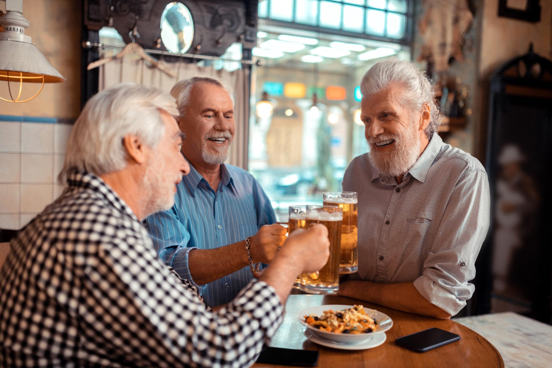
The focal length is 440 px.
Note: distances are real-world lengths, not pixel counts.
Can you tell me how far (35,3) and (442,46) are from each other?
14.1 ft

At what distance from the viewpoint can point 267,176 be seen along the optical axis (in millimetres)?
8320

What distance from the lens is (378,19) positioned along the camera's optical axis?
6.00 meters

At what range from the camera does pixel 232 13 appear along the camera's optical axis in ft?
13.9

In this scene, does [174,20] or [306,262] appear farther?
[174,20]

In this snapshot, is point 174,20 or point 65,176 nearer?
point 65,176

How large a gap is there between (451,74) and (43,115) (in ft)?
14.1

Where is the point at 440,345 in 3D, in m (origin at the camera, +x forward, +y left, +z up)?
(1.37, -0.51, -0.50)

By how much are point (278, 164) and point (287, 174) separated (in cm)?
71

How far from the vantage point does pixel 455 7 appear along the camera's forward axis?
502 cm

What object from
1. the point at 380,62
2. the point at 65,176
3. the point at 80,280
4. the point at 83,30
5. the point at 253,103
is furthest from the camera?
the point at 253,103

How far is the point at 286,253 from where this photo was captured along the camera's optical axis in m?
1.12

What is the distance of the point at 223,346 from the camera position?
0.96 m

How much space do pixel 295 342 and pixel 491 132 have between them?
4043 mm

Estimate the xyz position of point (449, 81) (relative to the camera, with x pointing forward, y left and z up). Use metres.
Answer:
(5.03, -1.98, 1.18)

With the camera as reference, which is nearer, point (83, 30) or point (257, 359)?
point (257, 359)

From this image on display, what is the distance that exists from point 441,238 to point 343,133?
6.55 metres

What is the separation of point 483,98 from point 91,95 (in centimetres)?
400

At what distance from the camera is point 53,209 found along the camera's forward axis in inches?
39.0

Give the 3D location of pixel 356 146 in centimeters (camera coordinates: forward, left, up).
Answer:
(720, -132, 61)

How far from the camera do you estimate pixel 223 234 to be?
84.7 inches

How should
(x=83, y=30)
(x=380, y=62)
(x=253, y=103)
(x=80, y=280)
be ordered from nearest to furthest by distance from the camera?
(x=80, y=280) < (x=380, y=62) < (x=83, y=30) < (x=253, y=103)

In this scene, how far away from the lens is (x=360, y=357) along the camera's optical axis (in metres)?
1.28
